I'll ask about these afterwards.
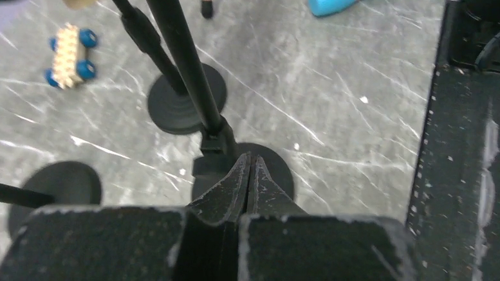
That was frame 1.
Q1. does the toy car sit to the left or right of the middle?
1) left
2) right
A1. 1) left

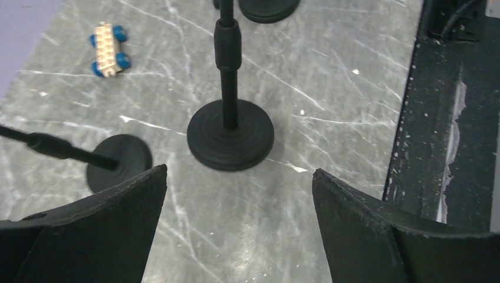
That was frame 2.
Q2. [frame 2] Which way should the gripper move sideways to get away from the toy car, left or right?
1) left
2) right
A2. 2) right

